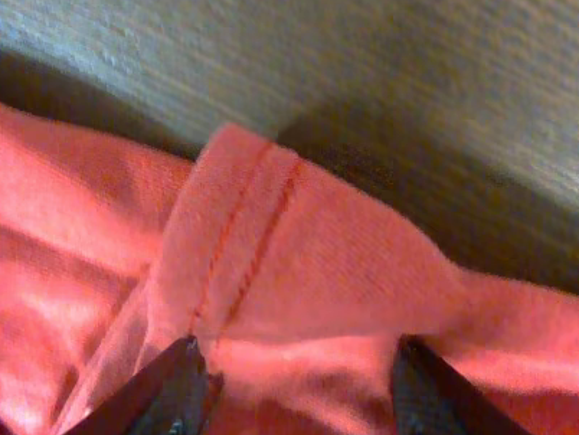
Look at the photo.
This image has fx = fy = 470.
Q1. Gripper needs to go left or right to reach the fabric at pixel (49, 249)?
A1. Left

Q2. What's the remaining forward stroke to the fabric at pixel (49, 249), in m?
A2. 0.009m

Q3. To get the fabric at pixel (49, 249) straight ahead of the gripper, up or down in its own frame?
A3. Up

